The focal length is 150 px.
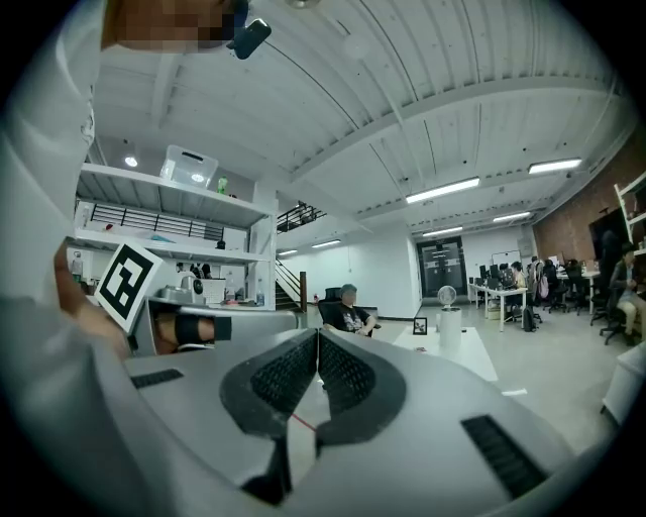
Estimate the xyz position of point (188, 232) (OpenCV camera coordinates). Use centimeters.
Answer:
(-567.8, -102.6, 536.5)

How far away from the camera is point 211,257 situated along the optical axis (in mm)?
1156

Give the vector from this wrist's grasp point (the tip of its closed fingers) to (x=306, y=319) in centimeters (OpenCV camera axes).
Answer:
(-34.0, 164.1, 378.4)

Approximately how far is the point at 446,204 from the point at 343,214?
263.7 centimetres

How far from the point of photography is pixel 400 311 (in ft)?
12.60

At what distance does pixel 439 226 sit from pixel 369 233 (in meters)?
2.24

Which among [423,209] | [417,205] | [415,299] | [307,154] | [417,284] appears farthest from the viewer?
[417,284]

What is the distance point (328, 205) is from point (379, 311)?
11.001 ft

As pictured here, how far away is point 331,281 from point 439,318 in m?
4.48

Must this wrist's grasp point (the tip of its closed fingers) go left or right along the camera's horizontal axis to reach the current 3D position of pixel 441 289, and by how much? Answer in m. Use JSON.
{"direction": "right", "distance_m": 0.835}

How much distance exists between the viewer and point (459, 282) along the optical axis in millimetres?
4208

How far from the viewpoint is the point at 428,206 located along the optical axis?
10.554ft

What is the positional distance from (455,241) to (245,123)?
6.65 meters

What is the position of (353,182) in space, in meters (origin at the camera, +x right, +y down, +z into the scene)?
(0.608, -1.308, 2.492)

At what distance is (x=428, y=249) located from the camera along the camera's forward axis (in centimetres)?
505.2

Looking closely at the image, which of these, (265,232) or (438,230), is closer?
(265,232)

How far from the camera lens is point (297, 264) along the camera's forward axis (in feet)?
21.64

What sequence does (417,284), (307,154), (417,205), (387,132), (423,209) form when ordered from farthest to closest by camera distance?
1. (417,284)
2. (423,209)
3. (417,205)
4. (307,154)
5. (387,132)

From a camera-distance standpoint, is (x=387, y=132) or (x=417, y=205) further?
(x=417, y=205)

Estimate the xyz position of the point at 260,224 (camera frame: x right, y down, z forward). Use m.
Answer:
(-0.691, -0.376, 1.717)

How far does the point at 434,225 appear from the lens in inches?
159.37

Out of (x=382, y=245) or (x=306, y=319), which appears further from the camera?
(x=382, y=245)

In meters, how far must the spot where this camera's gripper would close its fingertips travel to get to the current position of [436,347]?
1.10

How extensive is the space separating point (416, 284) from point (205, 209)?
540.4cm

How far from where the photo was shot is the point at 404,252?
3.98 metres

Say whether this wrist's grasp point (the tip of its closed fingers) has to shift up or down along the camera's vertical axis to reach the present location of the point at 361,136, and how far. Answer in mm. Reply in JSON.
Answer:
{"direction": "up", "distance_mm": 1364}

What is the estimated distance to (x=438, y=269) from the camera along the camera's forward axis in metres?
4.75
